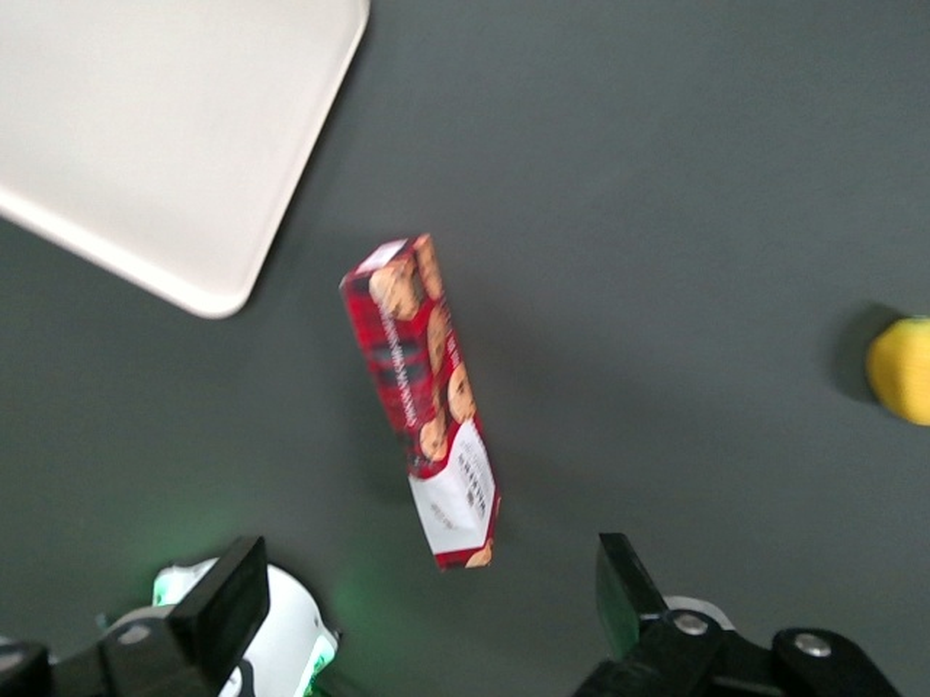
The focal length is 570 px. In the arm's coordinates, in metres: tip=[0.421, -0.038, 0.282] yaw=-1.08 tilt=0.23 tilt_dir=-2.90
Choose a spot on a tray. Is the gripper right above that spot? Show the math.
Tray: at (162, 131)
Spot straight below the gripper: (471, 286)
Offset right in the image ≈ -0.212 m
Offset up in the image ≈ 0.110 m
Image right, in the arm's axes = (cos(yaw), sin(yaw)) = (cos(-1.08), sin(-1.08)) = (0.471, -0.882)
Image up, in the arm's axes = (-sin(yaw), cos(yaw)) = (0.882, 0.471)
Move = offset right × image right + offset up × image up = -0.212 × (0.471, -0.882) + 0.110 × (0.882, 0.471) = (-0.003, 0.239) m
Target = tip + move = (0.421, -0.038) + (-0.003, 0.239) = (0.418, 0.201) m
Length of the move = √((-0.003)² + 0.239²) = 0.239 m
Lined up (within 0.02 m)? 0.239 ≥ 0.02, so no
